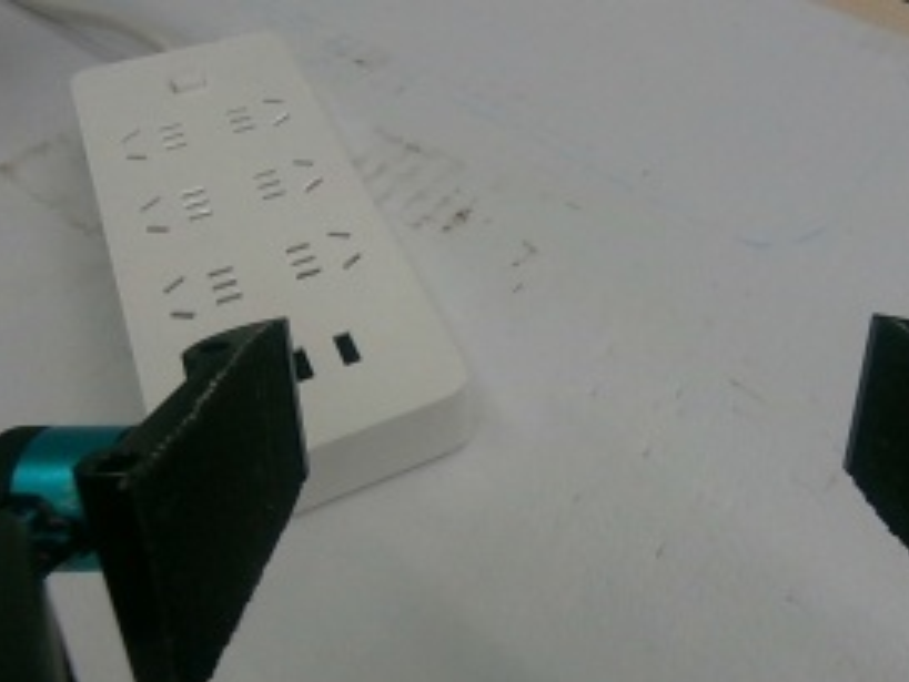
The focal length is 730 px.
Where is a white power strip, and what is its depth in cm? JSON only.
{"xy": [251, 241], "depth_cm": 23.8}
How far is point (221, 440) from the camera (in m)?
0.084
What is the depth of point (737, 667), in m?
0.192
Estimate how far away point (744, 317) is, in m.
0.263
